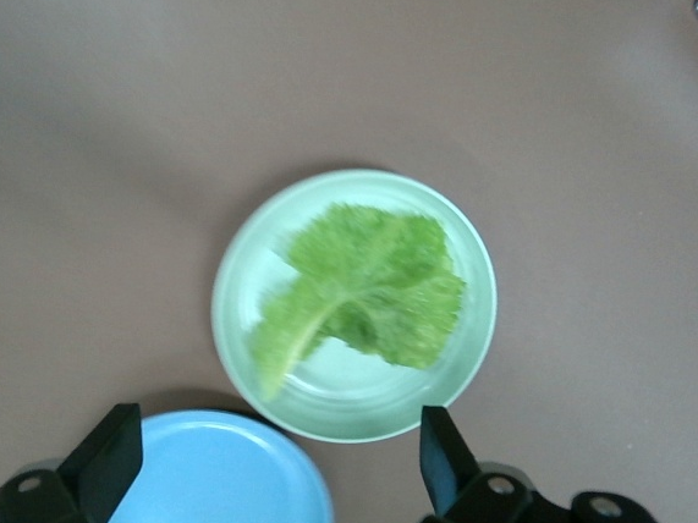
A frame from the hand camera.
From the camera's view, relative to the mint plate seen at (232, 320), the lettuce is on the right.
Gripper direction (vertical, image) to get closer to the lettuce: up.
